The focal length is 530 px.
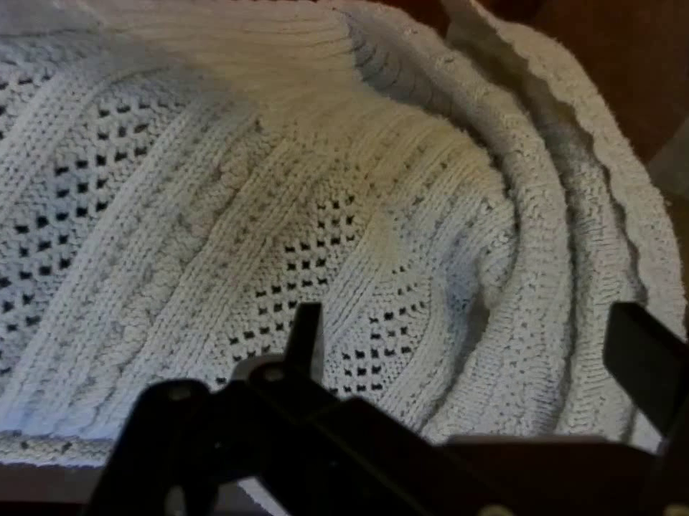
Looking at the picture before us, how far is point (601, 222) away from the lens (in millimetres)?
331

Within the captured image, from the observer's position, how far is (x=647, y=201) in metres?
0.34

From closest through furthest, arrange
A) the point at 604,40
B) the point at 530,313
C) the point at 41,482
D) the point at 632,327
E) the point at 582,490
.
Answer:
the point at 582,490, the point at 632,327, the point at 530,313, the point at 41,482, the point at 604,40

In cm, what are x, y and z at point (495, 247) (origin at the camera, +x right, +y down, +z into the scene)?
(9.4, -0.6, 32.3)

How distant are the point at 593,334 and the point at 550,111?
6.08 inches

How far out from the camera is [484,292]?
32.1 cm

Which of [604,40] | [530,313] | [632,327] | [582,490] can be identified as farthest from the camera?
[604,40]

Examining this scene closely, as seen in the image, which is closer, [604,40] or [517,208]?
[517,208]

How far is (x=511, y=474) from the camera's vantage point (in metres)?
0.09

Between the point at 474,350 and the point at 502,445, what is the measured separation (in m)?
0.22

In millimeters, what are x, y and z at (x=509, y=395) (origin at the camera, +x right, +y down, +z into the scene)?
(97, 81, 304)

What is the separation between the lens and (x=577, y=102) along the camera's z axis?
0.35m

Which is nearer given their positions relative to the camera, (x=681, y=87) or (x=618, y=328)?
(x=618, y=328)

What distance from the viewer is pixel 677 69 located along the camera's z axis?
110.2cm

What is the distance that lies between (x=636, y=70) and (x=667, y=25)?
95mm

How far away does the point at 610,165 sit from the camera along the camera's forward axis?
34.4cm

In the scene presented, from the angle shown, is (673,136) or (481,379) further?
(673,136)

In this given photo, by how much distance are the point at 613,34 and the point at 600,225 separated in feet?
2.93

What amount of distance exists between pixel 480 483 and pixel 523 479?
0.01 m

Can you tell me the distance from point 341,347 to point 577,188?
0.19 meters

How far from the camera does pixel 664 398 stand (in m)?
0.13

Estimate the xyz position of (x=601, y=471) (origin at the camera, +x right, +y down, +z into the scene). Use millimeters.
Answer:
(43, 36, 87)

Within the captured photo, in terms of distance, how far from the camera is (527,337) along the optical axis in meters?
0.30
